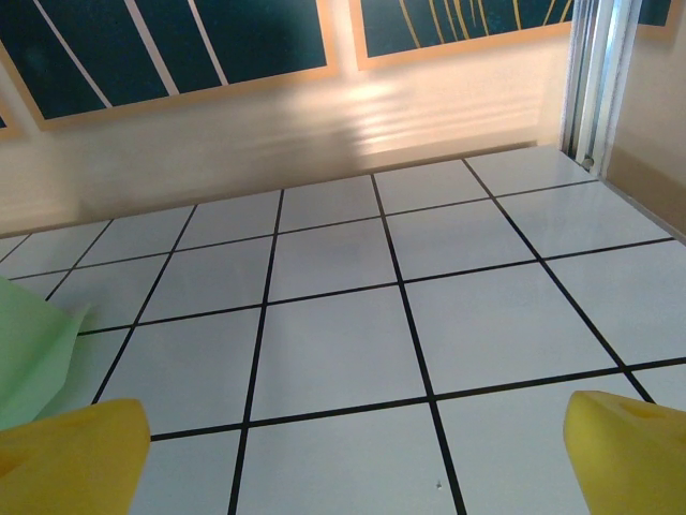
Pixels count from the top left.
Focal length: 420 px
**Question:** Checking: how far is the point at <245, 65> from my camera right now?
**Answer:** 43.1 cm

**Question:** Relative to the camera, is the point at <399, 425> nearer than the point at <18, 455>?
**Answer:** no

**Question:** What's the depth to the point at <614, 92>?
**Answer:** 42.7 cm

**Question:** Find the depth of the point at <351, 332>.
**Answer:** 27.2 cm

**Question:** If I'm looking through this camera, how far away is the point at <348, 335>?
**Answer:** 26.9 cm

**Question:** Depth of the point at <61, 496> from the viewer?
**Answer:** 6.8 cm

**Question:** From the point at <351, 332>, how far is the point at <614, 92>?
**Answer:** 38.1 cm

